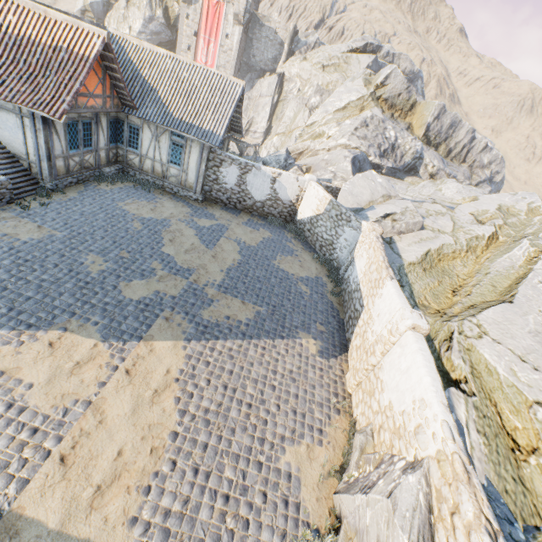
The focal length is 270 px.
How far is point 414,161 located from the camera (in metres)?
27.1

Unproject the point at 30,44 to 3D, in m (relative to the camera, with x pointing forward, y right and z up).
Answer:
(10.25, -9.11, 8.57)

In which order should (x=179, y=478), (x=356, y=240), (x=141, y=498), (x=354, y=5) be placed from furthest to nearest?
(x=354, y=5)
(x=356, y=240)
(x=179, y=478)
(x=141, y=498)

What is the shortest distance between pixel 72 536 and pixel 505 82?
98.0 metres

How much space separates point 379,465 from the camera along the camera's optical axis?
18.7 feet

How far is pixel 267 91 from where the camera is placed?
134 ft

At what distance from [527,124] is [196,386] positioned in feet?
273

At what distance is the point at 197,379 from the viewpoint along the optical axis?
7.22 meters

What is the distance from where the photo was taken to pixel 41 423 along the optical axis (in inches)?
214

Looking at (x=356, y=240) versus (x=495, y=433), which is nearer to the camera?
(x=495, y=433)

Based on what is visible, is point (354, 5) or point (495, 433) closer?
point (495, 433)

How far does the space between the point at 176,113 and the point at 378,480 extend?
1655 cm

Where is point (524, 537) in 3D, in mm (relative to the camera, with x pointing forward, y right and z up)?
(4539, 4248, -4461)

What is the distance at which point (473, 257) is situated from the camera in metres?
12.9

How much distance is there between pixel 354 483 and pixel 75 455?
566 centimetres

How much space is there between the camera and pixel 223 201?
54.4 feet

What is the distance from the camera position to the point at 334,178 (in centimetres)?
1958

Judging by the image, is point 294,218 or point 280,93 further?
point 280,93

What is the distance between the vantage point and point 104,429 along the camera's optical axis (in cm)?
569

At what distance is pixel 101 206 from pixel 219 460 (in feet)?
38.3

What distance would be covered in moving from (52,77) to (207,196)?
316 inches

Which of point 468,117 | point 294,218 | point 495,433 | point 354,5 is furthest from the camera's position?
point 354,5

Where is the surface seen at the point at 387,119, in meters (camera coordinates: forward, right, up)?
(27.80, 11.94, 15.51)
